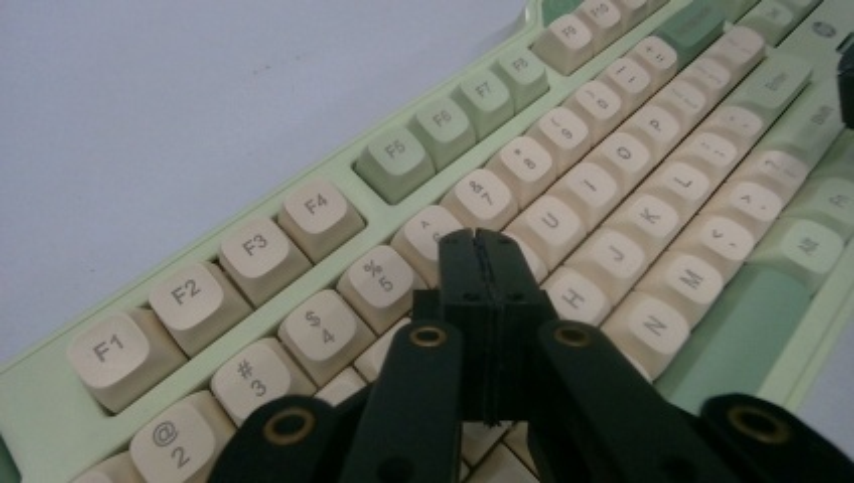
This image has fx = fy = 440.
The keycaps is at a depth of 11 centimeters.
